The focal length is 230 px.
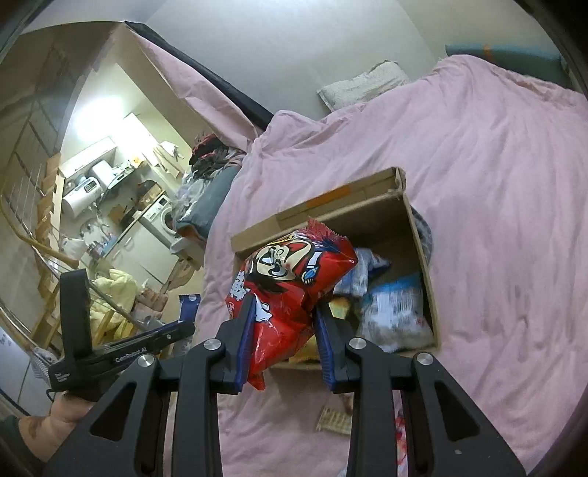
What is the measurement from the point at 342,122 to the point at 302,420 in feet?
3.549

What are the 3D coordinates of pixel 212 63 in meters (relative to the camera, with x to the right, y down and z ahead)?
(-0.535, -1.337, 1.215)

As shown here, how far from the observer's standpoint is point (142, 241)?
2343 mm

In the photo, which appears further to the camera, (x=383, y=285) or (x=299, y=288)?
(x=383, y=285)

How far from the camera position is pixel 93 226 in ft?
6.878

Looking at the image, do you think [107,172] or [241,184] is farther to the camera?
[107,172]

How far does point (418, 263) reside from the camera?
0.281 metres

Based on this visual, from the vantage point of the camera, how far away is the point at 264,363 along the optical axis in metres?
0.089

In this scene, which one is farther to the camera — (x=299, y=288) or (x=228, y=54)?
(x=228, y=54)

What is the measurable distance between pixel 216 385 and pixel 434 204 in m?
0.436

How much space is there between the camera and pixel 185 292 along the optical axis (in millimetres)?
2022

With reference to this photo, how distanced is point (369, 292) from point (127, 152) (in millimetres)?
3498

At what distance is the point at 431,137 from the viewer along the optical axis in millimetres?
465

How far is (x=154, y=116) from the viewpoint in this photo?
2474 millimetres

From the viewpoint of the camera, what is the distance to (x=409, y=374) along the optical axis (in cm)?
6.1

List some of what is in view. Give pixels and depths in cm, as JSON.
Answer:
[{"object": "pale wafer packet", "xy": [334, 420], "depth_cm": 21.4}, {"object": "red snack bag", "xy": [294, 279], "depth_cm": 10.5}]

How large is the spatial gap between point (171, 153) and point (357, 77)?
2615 millimetres

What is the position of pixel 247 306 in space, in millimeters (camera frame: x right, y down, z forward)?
(-17, 29, 101)
